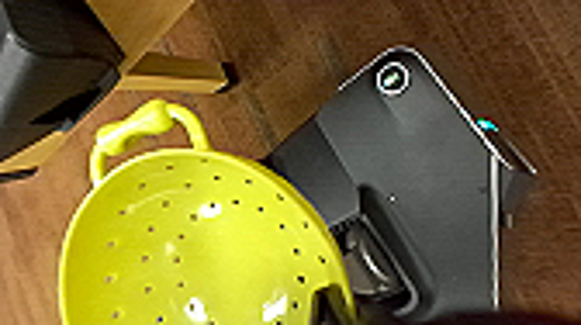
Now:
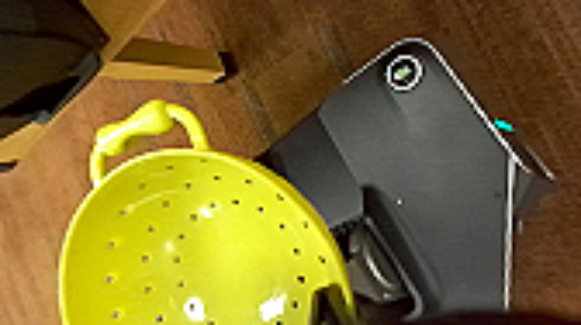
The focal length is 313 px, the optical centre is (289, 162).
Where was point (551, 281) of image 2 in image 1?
[546, 277]
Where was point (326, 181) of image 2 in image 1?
[325, 183]
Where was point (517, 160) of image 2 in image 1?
[499, 157]
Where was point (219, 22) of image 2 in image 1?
[221, 35]
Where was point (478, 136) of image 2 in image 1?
[463, 136]
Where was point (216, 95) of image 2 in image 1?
[219, 104]
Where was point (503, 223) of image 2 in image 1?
[488, 217]
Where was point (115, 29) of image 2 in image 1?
[132, 47]
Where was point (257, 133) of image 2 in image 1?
[260, 139]
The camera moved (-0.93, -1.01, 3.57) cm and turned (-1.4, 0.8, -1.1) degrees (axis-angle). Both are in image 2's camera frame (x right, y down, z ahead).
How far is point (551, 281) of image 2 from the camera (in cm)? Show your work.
Same point in image 1: (546, 277)
Lens distortion: small
With the camera's turn undone = (546, 277) rotated by (1.4, -0.8, 1.1) degrees = (534, 272)
Parallax in x = 534 - 551 = -17 px
Pixels from centre = 534 - 289 = 245 px
Depth = (focal length * move right - pixels from centre * move ahead) / parallax = (313 * (-0.93) - 245 * 3.57) / (-17) = (-291.09 - 874.65) / (-17) = -1165.74 / (-17) = 68.6 cm
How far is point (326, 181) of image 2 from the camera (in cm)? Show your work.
Same point in image 1: (325, 183)
Lens distortion: small
With the camera's turn undone = (325, 183) rotated by (1.4, -0.8, 1.1) degrees = (320, 176)
Parallax in x = 320 - 326 = -6 px, too small to triangulate
Depth by eye ~ 65.4 cm
